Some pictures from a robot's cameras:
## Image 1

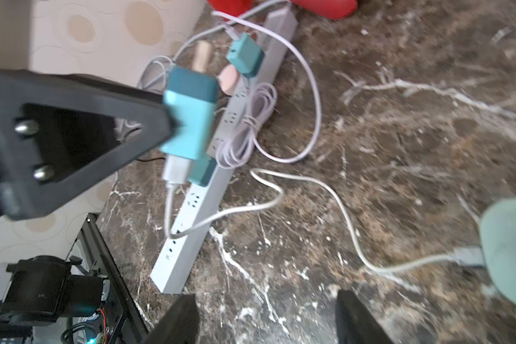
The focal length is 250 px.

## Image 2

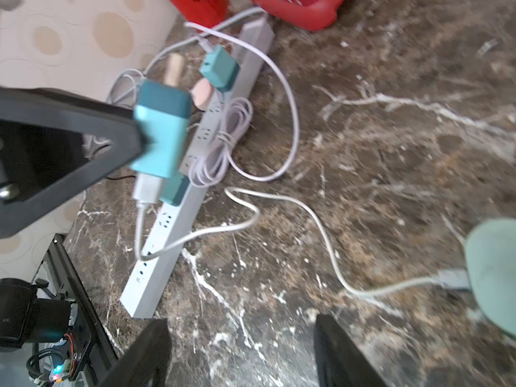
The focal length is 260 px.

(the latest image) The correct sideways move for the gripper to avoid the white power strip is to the right.
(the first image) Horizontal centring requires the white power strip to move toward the right.
